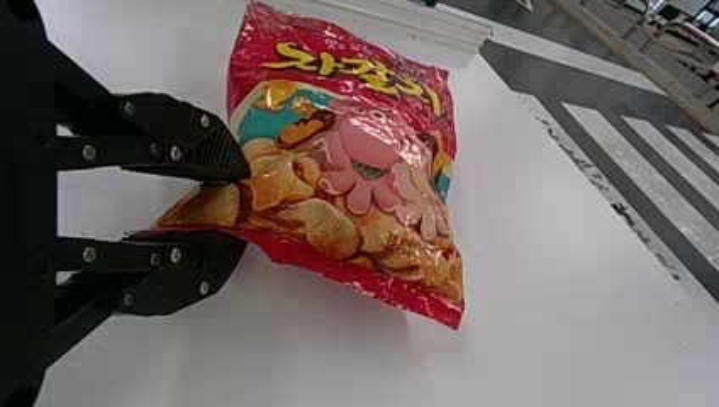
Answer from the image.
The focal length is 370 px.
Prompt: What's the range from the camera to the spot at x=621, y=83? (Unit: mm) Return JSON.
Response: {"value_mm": 4459}

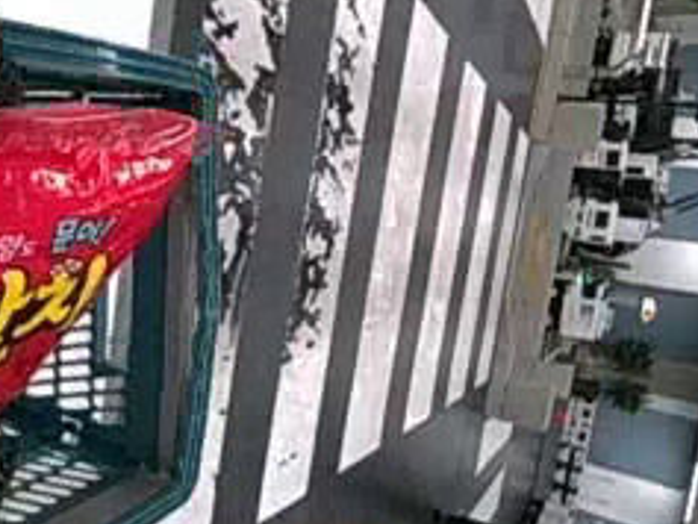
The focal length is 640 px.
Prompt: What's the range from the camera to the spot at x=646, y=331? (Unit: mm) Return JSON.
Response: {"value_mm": 13471}

